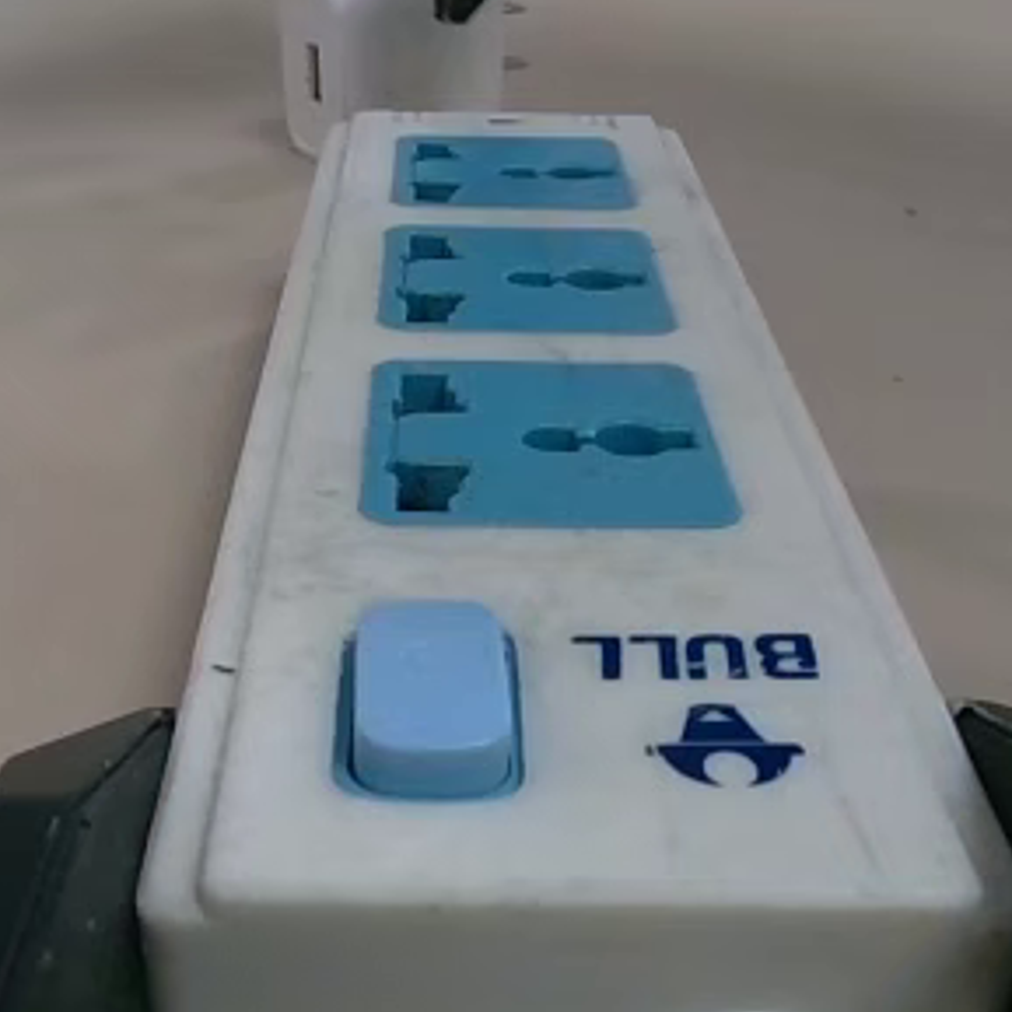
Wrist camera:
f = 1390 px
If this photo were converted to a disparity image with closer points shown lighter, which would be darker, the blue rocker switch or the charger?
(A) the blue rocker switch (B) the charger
B

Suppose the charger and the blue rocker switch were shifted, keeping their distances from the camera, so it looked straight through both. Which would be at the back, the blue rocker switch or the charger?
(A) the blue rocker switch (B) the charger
B

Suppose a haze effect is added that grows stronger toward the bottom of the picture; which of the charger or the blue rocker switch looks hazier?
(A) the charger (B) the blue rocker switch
B

